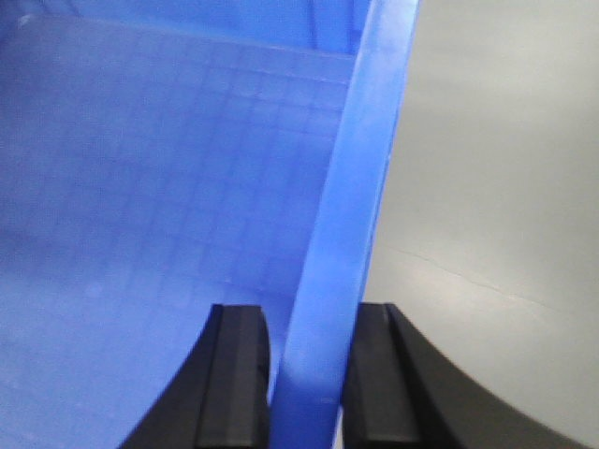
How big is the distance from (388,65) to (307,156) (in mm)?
145

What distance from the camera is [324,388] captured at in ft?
0.34

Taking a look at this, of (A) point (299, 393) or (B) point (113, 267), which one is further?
(B) point (113, 267)

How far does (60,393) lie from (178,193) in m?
0.13

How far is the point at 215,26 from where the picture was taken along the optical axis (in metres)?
0.34

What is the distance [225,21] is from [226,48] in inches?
0.76

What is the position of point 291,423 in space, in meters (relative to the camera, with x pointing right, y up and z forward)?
(-0.002, -0.048, 0.104)

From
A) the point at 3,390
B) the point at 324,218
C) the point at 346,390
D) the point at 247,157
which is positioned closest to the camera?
the point at 346,390

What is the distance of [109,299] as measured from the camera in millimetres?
278

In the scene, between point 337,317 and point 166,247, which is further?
point 166,247

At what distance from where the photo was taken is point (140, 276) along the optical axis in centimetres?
28.2

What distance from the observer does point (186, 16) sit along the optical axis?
33.8 centimetres

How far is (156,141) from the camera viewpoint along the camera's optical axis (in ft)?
1.05

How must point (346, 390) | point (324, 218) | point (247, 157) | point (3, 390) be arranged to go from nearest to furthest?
point (346, 390), point (324, 218), point (3, 390), point (247, 157)

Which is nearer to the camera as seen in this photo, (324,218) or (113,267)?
(324,218)

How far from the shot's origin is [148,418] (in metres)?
0.07

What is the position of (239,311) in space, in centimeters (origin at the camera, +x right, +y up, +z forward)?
(-1.4, -2.4, 10.9)

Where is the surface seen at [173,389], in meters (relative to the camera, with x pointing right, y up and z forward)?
(-0.022, -0.032, 0.083)

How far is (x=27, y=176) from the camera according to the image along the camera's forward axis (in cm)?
31.9

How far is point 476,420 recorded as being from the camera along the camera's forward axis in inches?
2.69

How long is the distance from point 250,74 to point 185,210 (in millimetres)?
110

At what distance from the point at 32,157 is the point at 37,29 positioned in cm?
11.7

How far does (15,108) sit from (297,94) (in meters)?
0.21
